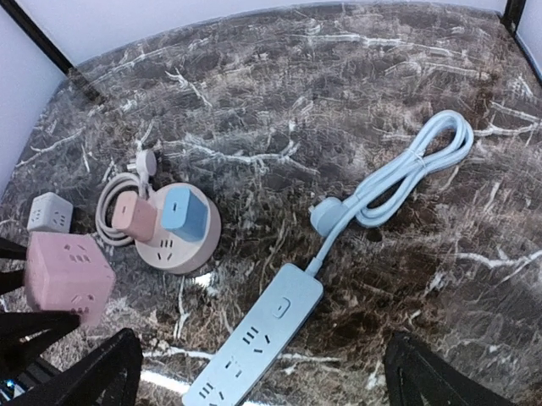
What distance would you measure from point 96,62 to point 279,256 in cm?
72.5

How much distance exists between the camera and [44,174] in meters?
0.485

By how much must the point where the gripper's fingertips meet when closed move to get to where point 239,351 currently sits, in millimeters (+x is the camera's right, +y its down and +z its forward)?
(-21, 79, 140)

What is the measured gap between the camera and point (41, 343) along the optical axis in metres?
0.156

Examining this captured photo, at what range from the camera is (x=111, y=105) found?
499 millimetres

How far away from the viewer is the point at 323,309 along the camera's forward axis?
0.257m

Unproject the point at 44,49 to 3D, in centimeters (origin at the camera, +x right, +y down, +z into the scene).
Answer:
(-66.4, -46.9, 62.1)

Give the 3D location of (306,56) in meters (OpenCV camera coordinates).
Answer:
(0.067, -0.226, 0.402)

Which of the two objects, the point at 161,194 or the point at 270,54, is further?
the point at 270,54

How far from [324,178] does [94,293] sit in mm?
251

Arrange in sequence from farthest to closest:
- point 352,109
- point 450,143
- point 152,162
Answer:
point 152,162, point 352,109, point 450,143

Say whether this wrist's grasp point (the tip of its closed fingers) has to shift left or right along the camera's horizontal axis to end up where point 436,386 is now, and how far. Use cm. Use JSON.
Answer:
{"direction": "right", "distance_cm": 4.7}

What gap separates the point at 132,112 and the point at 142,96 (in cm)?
3.6

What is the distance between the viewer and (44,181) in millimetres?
475

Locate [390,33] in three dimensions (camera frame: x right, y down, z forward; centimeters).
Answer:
(20.7, -27.6, 38.4)

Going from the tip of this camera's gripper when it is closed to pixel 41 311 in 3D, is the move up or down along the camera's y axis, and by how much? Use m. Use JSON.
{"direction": "down", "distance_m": 0.025}

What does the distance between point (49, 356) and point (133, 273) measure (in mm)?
213

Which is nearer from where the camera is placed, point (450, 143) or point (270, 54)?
point (450, 143)

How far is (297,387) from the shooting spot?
231 mm

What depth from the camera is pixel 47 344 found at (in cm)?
16.0

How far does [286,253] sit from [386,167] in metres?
0.135

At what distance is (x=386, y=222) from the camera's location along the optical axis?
274 millimetres

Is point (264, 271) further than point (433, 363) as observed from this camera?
Yes

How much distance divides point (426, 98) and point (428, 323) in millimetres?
271

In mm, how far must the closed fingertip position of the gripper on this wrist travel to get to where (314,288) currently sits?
155

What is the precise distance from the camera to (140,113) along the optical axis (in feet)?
1.491

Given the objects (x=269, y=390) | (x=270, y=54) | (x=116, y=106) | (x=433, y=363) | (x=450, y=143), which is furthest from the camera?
(x=116, y=106)
